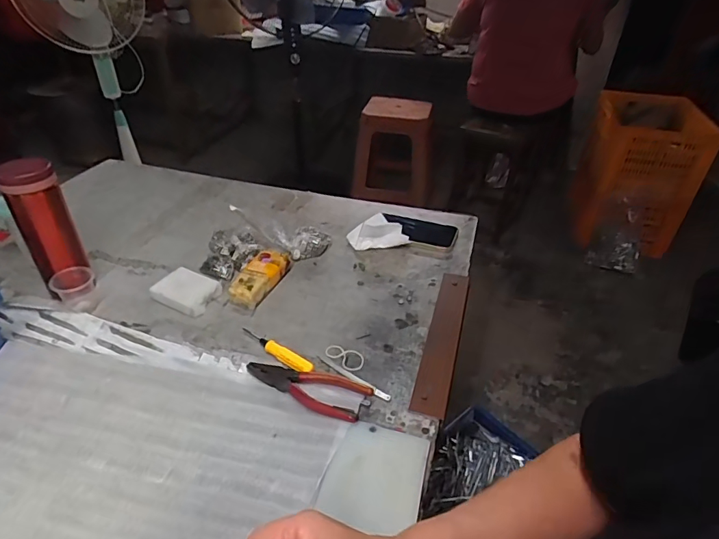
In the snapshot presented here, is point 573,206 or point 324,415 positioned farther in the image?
point 573,206

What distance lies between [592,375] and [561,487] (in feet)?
3.400

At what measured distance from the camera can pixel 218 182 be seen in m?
0.903

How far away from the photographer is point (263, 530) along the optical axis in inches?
12.20

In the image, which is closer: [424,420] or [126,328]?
[424,420]

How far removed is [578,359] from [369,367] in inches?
38.47

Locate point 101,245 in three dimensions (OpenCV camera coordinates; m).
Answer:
(-0.404, -0.038, 0.718)

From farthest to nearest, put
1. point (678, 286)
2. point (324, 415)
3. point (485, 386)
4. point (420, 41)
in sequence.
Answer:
point (420, 41) > point (678, 286) > point (485, 386) > point (324, 415)

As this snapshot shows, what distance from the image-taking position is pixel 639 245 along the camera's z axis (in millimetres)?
1505

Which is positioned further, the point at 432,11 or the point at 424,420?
the point at 432,11

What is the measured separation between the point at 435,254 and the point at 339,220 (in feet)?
0.590

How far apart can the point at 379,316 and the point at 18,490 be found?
0.410m

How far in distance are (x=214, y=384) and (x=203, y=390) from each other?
14mm

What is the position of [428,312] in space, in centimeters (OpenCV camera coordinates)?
(9.2, 5.7, 61.0)

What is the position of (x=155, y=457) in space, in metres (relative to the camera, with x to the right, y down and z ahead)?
(-0.197, 0.183, 0.443)

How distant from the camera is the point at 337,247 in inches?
28.89

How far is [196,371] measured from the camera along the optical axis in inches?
20.98

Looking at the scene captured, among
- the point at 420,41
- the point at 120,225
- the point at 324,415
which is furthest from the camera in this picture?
the point at 420,41

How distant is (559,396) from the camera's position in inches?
47.73

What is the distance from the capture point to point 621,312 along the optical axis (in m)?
1.380

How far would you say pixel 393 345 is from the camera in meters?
0.567

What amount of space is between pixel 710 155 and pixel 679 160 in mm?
95

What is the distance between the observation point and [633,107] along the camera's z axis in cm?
143.7
